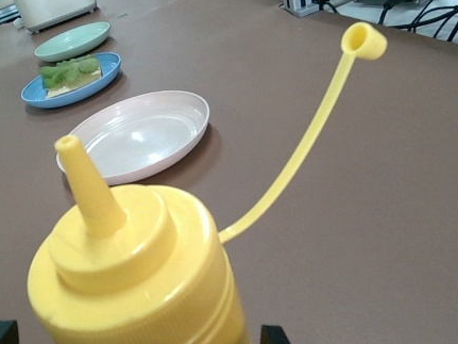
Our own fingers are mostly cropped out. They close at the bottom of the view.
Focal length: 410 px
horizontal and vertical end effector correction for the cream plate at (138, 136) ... Left by 1.0 inches and up by 3.0 inches.
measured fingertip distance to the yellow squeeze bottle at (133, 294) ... 2.7 inches.
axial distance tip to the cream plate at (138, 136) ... 14.9 inches.
